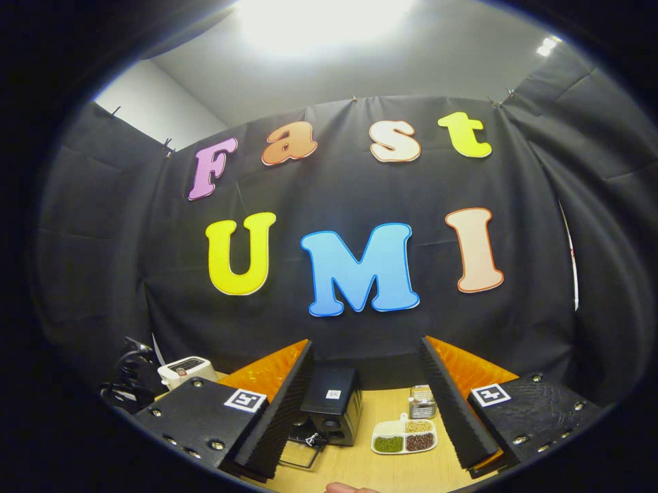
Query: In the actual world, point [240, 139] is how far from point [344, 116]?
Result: 47.6 centimetres
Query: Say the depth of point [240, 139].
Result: 83.7 centimetres
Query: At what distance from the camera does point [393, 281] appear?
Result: 62.3 centimetres
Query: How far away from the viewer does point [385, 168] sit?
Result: 68.3 centimetres
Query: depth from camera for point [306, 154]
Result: 75.2 centimetres
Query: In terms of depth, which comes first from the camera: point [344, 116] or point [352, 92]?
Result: point [344, 116]
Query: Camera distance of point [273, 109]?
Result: 177.3 centimetres
